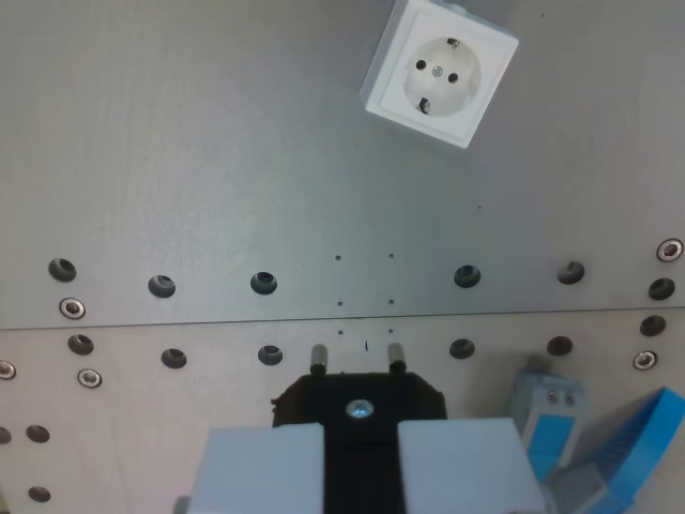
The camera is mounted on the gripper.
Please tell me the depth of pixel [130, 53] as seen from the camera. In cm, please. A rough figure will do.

38 cm.

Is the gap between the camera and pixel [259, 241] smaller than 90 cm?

Yes.

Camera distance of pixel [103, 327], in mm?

467 mm.

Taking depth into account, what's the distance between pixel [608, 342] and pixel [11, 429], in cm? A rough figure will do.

46 cm.

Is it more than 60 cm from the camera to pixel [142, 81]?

No.

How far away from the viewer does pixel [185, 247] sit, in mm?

436 mm.

